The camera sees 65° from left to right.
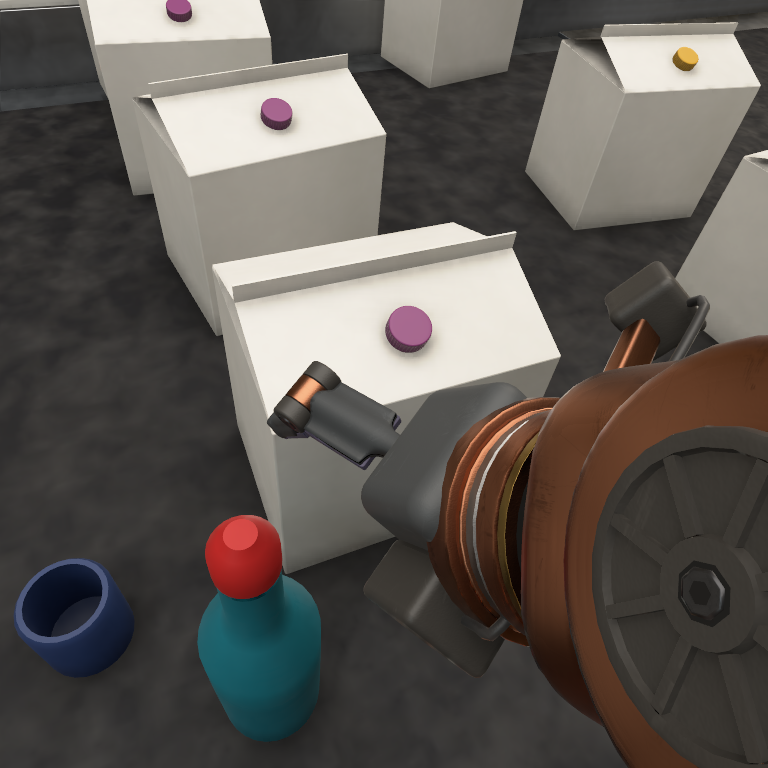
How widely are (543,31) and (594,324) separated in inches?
43.18

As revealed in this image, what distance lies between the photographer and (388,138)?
42.63 inches

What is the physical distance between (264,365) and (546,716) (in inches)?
13.98

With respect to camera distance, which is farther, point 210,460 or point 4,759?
point 210,460

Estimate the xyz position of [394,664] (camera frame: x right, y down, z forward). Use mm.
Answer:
(9, 230, 494)

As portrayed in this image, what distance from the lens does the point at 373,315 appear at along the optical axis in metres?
0.423

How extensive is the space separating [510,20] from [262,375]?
117.8 centimetres

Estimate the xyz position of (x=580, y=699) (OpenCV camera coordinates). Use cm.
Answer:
(3.8, 6.1, 11.7)

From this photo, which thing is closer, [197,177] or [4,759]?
[4,759]

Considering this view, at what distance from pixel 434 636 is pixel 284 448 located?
0.797ft

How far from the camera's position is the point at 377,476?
193mm

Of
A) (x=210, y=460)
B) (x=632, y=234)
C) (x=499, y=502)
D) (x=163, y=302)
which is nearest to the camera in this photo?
(x=499, y=502)

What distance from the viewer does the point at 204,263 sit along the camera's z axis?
640 mm

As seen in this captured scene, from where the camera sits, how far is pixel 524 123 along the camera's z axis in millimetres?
1168

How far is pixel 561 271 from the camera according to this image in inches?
34.02

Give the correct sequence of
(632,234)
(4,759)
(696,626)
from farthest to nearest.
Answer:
(632,234) > (4,759) > (696,626)

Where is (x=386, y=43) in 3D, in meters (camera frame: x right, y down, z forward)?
(0.005, -0.731, 1.292)

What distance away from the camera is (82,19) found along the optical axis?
42.82 inches

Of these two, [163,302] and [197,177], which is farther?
[163,302]

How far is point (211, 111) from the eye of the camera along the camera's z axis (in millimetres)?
598

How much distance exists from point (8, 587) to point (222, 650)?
0.903ft

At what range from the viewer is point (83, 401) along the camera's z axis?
25.32 inches

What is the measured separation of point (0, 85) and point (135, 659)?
1111 mm
